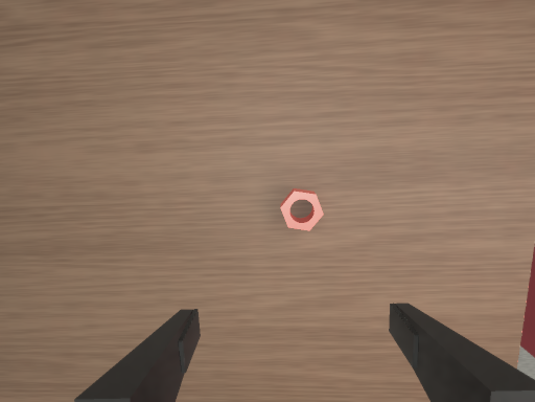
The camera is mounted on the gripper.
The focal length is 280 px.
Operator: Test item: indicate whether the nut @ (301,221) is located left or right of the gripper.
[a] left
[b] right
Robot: [b] right
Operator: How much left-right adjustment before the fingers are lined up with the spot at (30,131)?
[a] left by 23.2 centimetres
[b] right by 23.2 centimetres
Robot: [a] left by 23.2 centimetres
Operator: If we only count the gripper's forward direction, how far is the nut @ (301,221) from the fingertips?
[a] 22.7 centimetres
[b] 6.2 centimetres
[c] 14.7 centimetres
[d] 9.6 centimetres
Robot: [d] 9.6 centimetres
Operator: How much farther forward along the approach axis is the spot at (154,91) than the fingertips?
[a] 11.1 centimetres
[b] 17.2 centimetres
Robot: [a] 11.1 centimetres
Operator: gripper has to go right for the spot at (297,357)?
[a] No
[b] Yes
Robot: [b] Yes
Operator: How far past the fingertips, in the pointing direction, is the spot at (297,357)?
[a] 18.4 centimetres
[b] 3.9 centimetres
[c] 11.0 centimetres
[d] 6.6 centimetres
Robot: [c] 11.0 centimetres
